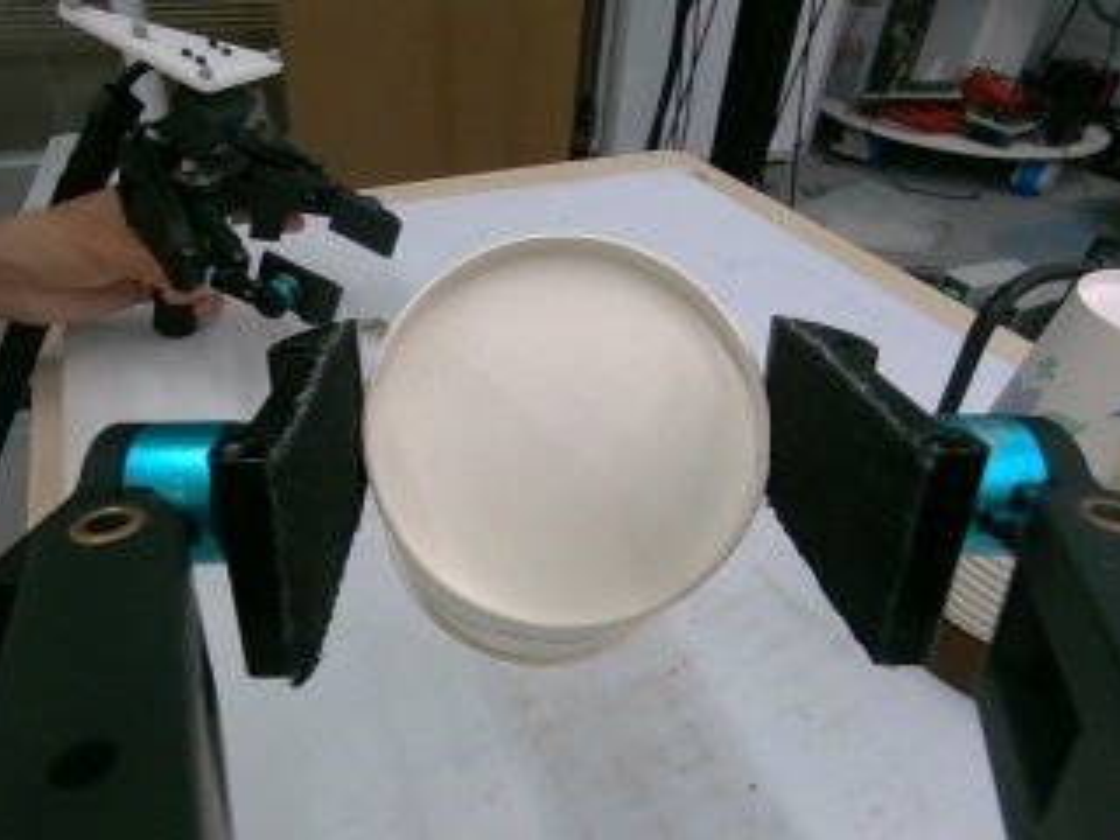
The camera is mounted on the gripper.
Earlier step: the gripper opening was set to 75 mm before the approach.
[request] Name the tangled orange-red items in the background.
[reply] cables or cords
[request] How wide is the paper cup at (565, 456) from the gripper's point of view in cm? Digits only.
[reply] 5.5
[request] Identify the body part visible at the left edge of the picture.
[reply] a person's hand and forearm
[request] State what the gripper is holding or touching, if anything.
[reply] The gripper's black pads are on either side of an upside-down pale paper cup, appearing to grip it.
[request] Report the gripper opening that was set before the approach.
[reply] 75 mm
